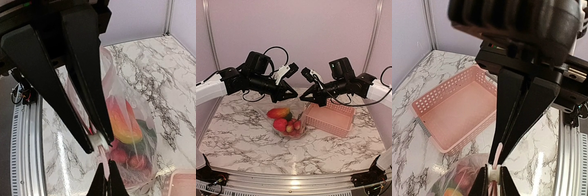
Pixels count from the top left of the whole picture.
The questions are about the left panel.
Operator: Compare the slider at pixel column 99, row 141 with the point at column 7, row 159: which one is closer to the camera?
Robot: The slider at pixel column 99, row 141
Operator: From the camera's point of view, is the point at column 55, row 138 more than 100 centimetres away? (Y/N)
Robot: N
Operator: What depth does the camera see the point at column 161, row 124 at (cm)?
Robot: Approximately 39.7 centimetres
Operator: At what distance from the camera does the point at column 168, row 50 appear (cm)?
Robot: Approximately 59.6 centimetres
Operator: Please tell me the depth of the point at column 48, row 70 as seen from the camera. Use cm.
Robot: Approximately 6.5 centimetres
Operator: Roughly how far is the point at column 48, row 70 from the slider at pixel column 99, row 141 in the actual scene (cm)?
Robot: Approximately 4.8 centimetres
